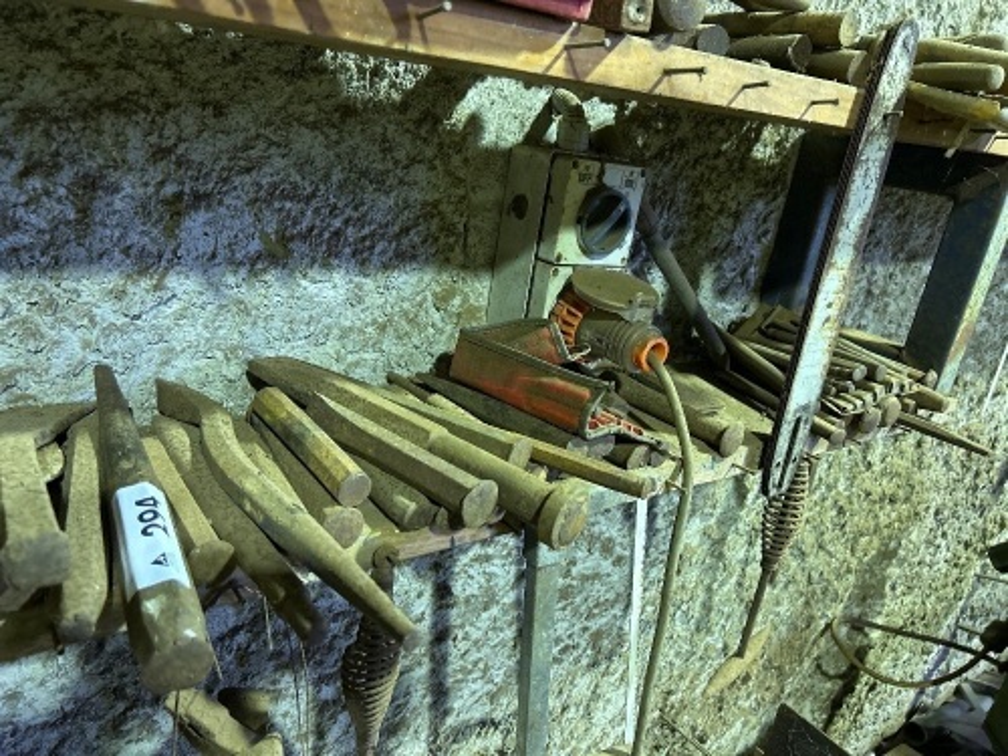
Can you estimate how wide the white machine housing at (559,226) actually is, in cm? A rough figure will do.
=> It measures about 12 cm.
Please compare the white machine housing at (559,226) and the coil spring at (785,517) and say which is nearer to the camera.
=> The nearer one is the white machine housing.
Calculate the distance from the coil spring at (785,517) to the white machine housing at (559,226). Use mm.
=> I'd say 378 mm.
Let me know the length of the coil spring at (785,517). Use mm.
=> 113 mm end to end.
